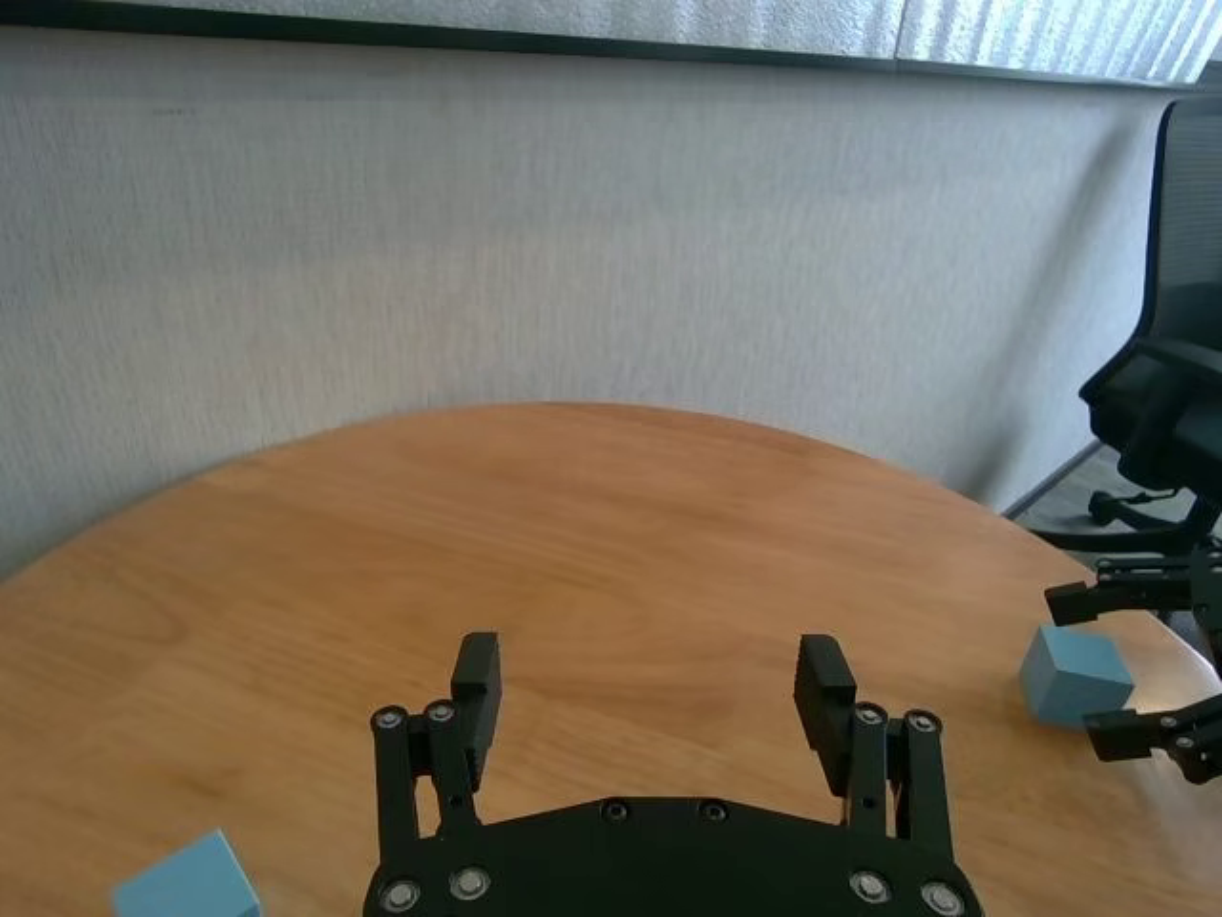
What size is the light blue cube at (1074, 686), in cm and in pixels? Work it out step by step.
Real size ≈ 4.1 cm
Opposite edges: (1066, 727), (1086, 633)
Size in the image = √((1086 - 1066)² + (727 - 633)²) = 96 px
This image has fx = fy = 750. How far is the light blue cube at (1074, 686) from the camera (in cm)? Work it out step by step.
Distance from the camera = focal length × real size / size in the image = 750 × 4.1 / 96 = 32.0 cm
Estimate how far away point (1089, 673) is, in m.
0.307
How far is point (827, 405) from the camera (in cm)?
100.7
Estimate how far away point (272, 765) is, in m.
0.283
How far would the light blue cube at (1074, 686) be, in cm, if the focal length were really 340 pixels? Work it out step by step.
Distance from the camera = focal length × real size / size in the image = 340 × 4.1 / 96 = 14.5 cm
